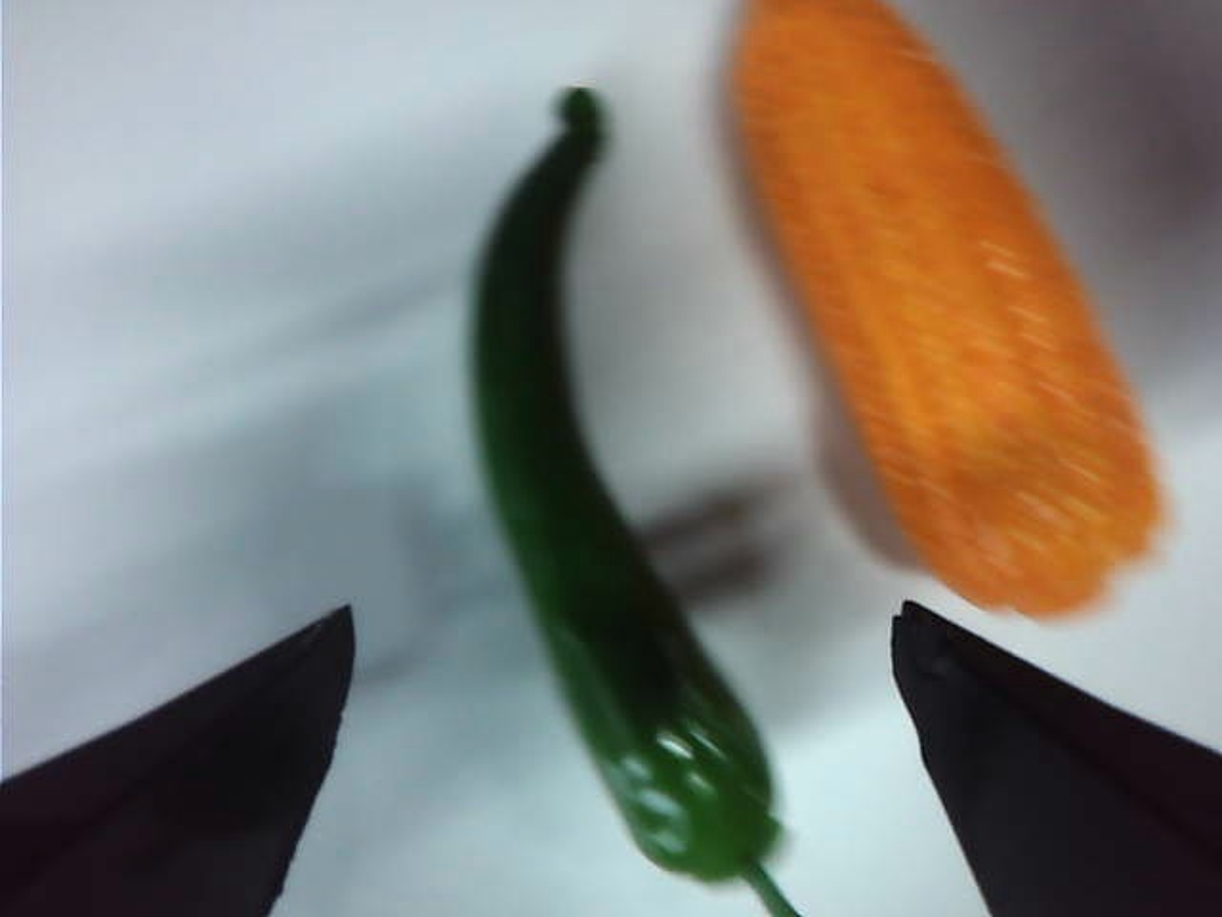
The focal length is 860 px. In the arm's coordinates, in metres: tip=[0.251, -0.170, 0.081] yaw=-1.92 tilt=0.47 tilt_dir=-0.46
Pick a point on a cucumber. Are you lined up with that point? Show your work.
Cucumber: pixel (592, 554)
Where the gripper would land: (619, 624)
Gap right in the image ≈ -0.004 m
Gap up in the image ≈ 0.012 m
Image right, in the arm's axes = (cos(yaw), sin(yaw)) = (cos(-1.92), sin(-1.92)) = (-0.342, -0.940)
Image up, in the arm's axes = (-sin(yaw), cos(yaw)) = (0.940, -0.342)
Move = gap right × image right + gap up × image up = -0.004 × (-0.342, -0.940) + 0.012 × (0.940, -0.342) = (0.013, 0.000) m
Target = tip + move = (0.251, -0.170) + (0.013, 0.000) = (0.264, -0.170) m
Distance to move = √(0.013² + 0.000²) = 0.013 m
Lined up (within 0.02 m)? 0.013 < 0.02, so yes
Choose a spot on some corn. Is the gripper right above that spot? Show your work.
Corn: pixel (946, 327)
Where the gripper would land: (619, 624)
Gap right in the image ≈ 0.059 m
Gap up in the image ≈ 0.052 m
Image right, in the arm's axes = (cos(yaw), sin(yaw)) = (cos(-1.92), sin(-1.92)) = (-0.342, -0.940)
Image up, in the arm's axes = (-sin(yaw), cos(yaw)) = (0.940, -0.342)
Move = gap right × image right + gap up × image up = 0.059 × (-0.342, -0.940) + 0.052 × (0.940, -0.342) = (0.029, -0.073) m
Target = tip + move = (0.251, -0.170) + (0.029, -0.073) = (0.280, -0.243) m
Distance to move = √(0.029² + (-0.073)²) = 0.079 m
Lined up (within 0.02 m)? 0.079 ≥ 0.02, so no
